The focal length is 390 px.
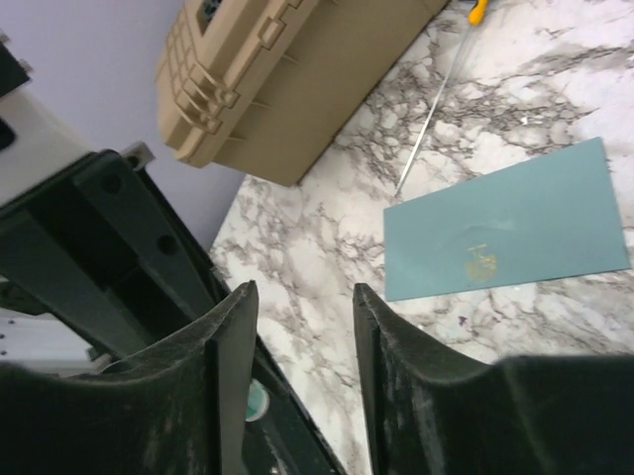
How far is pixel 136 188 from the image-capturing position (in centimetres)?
16.0

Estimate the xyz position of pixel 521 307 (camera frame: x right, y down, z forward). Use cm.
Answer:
(17.0, 5.7, 32.5)

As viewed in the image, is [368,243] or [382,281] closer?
[382,281]

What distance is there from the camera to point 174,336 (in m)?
0.094

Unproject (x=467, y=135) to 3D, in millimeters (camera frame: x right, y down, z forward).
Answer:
(154, -111, 406)

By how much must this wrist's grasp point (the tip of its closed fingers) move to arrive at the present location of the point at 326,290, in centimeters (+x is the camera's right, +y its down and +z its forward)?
(1.4, 4.6, 35.8)

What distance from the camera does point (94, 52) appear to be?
1.939ft

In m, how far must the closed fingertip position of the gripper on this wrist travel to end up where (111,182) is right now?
0.090

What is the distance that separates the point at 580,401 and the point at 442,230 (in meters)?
0.383

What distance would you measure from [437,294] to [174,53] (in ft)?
1.471

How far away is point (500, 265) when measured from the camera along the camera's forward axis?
0.345 meters

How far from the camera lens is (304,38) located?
0.430m

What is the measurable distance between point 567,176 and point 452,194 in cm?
10.5

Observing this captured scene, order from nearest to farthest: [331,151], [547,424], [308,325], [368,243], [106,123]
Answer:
[547,424], [368,243], [308,325], [331,151], [106,123]

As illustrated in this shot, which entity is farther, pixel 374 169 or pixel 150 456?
pixel 374 169

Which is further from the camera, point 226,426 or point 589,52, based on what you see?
point 589,52

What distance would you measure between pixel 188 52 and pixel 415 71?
0.279m

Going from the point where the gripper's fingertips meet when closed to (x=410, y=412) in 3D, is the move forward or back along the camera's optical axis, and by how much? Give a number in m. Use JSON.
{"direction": "back", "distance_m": 0.084}

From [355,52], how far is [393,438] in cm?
47.6

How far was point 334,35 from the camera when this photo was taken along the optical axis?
0.442 m

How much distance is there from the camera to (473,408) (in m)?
0.046

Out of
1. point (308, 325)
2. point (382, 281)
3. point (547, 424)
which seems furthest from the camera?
point (308, 325)

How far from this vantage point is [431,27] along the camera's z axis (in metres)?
0.481

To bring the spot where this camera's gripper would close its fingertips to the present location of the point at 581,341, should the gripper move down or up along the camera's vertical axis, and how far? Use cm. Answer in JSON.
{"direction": "down", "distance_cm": 5.7}

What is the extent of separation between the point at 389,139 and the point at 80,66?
0.489 metres

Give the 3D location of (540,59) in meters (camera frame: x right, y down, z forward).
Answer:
(0.210, -0.172, 0.366)

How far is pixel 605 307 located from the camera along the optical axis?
28.2cm
